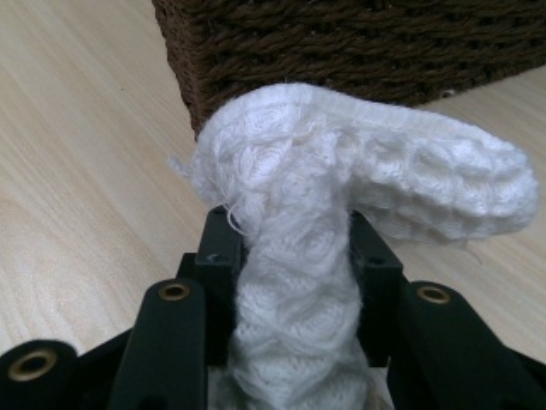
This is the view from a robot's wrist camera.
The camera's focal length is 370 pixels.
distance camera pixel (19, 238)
144 millimetres
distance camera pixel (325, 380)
72 millimetres
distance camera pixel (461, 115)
194 millimetres
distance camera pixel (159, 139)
173 millimetres
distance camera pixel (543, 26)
186 millimetres
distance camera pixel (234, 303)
74 millimetres
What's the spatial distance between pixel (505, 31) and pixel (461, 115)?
40 millimetres
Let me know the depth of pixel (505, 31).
177 millimetres
